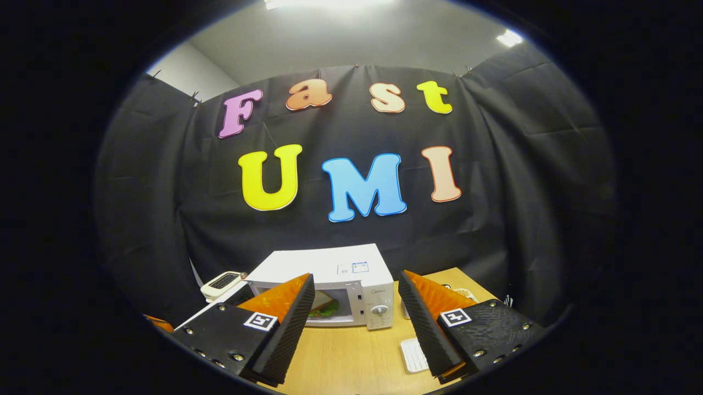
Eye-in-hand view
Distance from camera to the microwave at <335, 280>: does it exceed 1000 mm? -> No
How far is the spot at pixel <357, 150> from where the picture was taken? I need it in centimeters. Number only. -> 73.4
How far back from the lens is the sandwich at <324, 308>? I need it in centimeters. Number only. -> 48.9
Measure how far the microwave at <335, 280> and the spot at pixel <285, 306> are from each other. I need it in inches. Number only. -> 13.7
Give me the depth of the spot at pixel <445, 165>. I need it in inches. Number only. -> 29.6
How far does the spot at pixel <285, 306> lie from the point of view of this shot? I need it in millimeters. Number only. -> 86
